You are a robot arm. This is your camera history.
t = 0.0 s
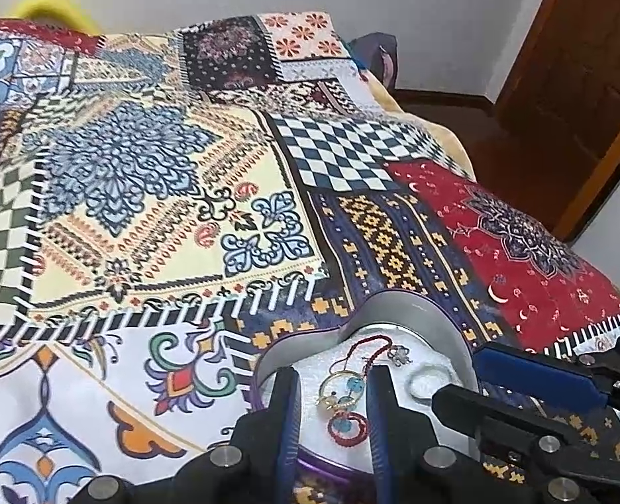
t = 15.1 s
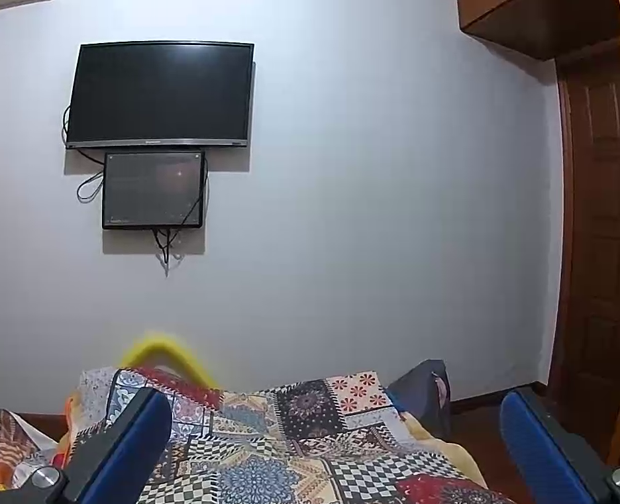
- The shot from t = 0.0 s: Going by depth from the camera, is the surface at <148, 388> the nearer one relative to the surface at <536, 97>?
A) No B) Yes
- B) Yes
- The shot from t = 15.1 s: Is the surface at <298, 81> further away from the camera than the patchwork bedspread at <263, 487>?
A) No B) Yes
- B) Yes
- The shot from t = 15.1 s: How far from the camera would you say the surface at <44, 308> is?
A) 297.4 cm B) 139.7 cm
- B) 139.7 cm
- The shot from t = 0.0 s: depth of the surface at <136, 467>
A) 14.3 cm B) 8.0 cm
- A) 14.3 cm
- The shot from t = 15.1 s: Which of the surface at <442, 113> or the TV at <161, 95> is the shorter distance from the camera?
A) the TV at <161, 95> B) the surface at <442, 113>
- A) the TV at <161, 95>
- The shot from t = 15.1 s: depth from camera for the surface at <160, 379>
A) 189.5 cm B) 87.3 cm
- B) 87.3 cm
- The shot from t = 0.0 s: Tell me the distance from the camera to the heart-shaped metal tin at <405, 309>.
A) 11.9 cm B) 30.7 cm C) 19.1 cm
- C) 19.1 cm
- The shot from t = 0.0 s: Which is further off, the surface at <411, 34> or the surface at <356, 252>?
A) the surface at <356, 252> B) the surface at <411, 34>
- B) the surface at <411, 34>
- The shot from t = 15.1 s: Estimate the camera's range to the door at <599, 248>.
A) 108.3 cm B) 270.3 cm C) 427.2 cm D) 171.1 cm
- D) 171.1 cm
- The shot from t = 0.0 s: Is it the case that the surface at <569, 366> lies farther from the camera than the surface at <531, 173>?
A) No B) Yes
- A) No
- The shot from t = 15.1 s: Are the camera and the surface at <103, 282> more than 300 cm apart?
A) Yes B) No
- B) No
